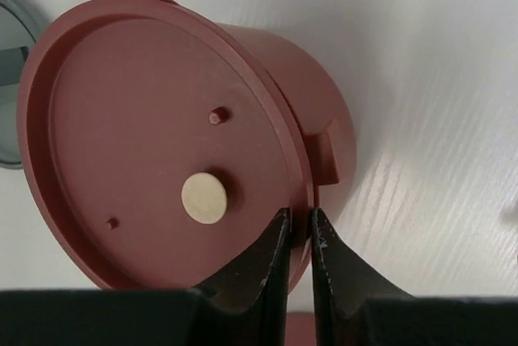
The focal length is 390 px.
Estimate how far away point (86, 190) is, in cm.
18.8
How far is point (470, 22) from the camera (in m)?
0.201
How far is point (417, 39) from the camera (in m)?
0.211
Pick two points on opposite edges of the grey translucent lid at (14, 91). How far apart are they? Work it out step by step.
Actual size ≈ 13.6 cm
Endpoints: (14, 0), (14, 167)
Apparent size = 167 - 0 = 167 px
